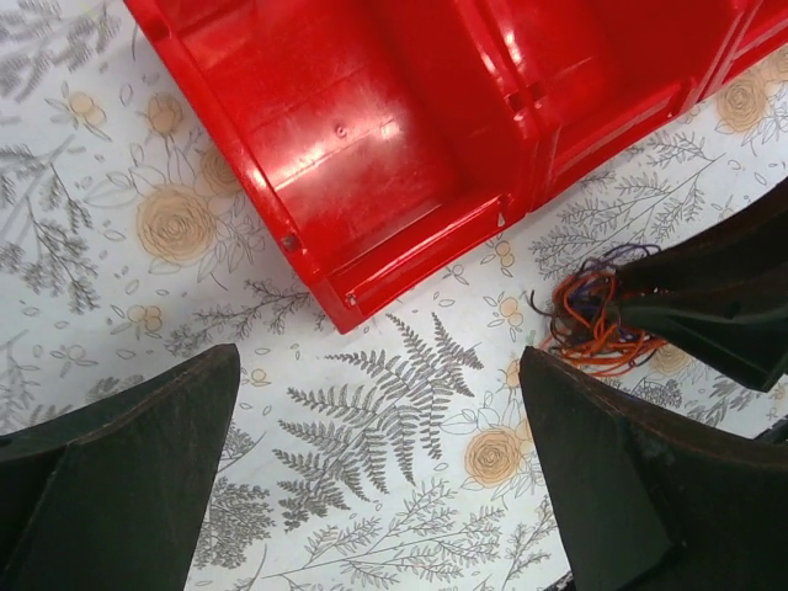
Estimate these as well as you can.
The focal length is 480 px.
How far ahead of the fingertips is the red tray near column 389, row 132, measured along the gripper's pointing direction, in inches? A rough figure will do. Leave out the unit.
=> 6
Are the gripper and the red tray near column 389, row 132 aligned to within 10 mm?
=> No.
